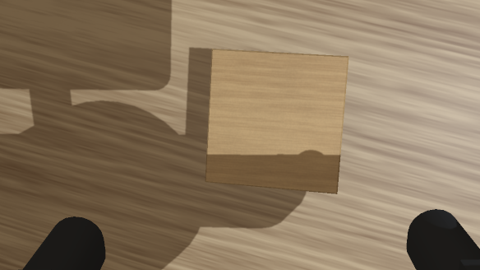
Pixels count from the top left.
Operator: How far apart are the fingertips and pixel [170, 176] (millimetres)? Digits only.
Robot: 146
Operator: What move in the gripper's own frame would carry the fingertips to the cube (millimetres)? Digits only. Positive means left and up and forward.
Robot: -8, +3, +81
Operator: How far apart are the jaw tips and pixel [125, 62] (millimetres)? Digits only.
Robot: 164
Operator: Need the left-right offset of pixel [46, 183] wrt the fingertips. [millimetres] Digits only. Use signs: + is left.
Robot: +112
